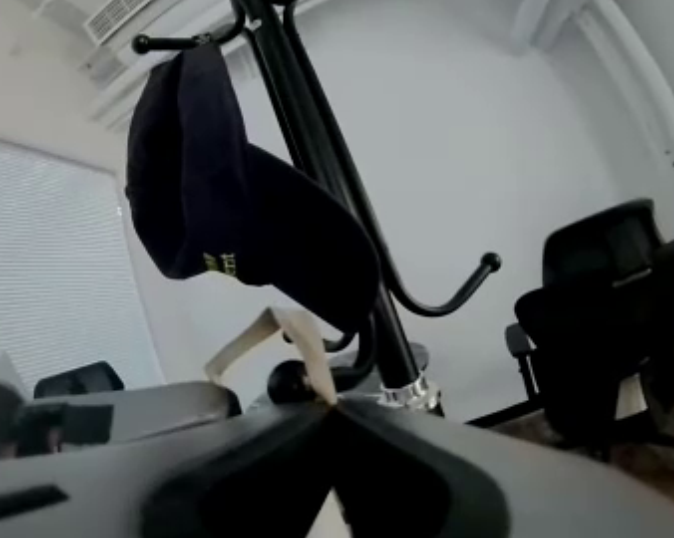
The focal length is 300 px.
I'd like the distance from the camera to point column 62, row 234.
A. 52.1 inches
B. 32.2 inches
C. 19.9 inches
A

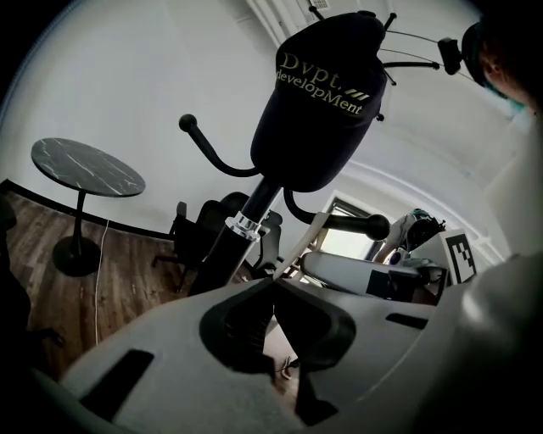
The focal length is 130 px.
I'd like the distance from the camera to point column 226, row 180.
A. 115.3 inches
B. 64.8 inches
B

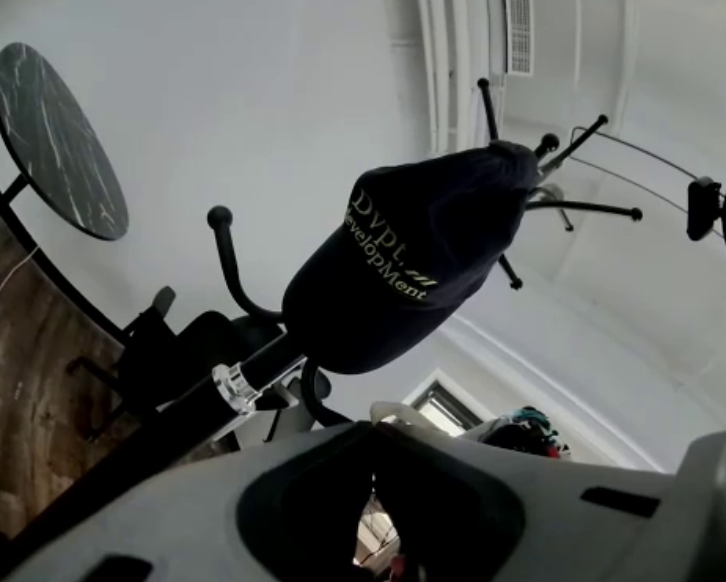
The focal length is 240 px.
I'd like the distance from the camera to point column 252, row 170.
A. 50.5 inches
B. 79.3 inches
A

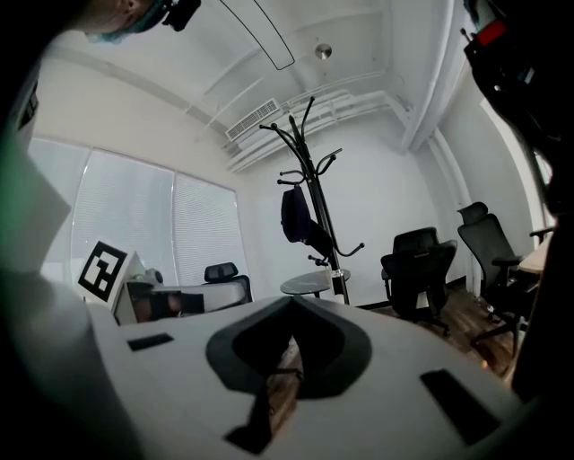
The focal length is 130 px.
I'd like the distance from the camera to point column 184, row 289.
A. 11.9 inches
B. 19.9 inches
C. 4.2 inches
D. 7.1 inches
C

